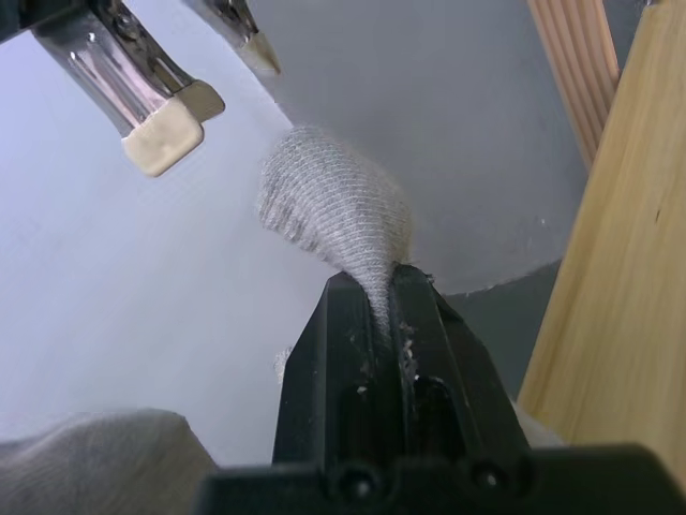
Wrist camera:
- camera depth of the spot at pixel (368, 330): 2.8 inches
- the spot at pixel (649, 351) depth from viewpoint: 8.1 inches
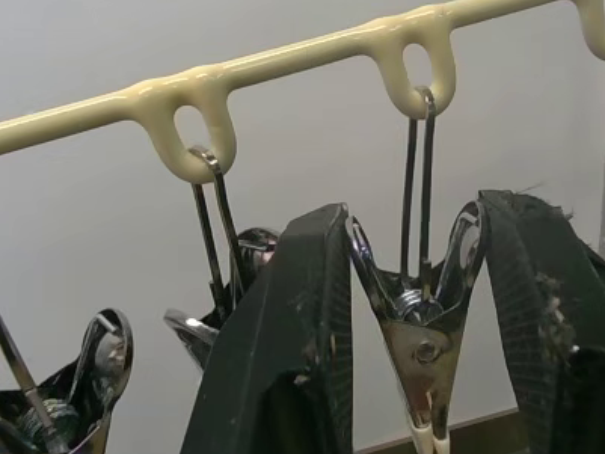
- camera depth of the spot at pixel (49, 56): 23.6 inches
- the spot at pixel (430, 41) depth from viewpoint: 4.9 inches
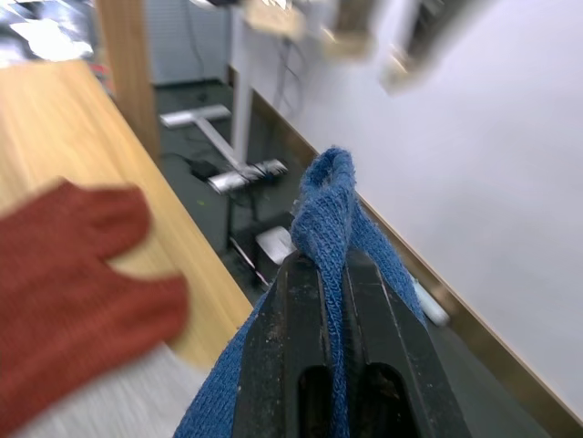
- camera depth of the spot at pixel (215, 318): 9.6 inches
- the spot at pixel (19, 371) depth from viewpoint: 7.2 inches
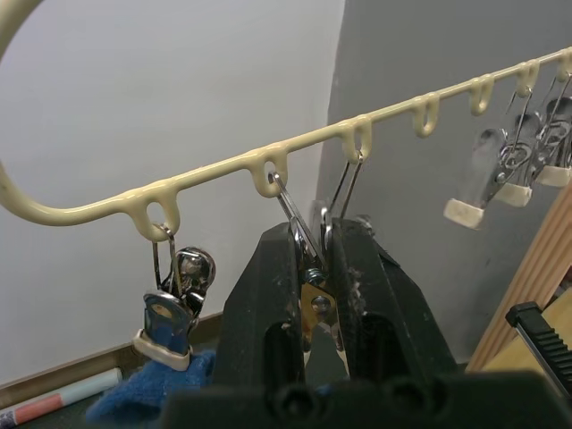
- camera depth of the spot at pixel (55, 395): 32.1 inches
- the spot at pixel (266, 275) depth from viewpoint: 2.9 inches
